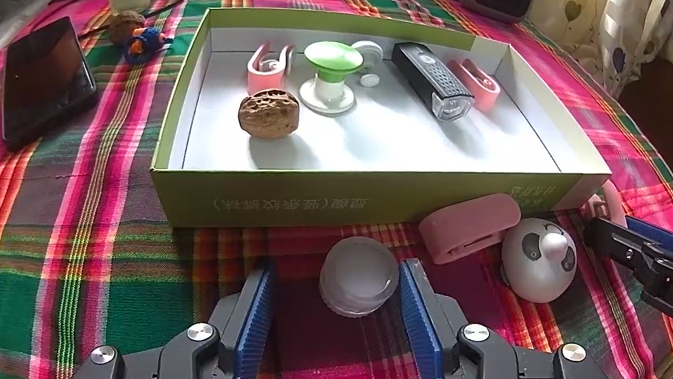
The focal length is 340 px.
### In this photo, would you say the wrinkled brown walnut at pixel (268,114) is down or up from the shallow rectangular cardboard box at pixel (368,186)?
up

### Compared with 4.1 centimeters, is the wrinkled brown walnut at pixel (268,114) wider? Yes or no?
No

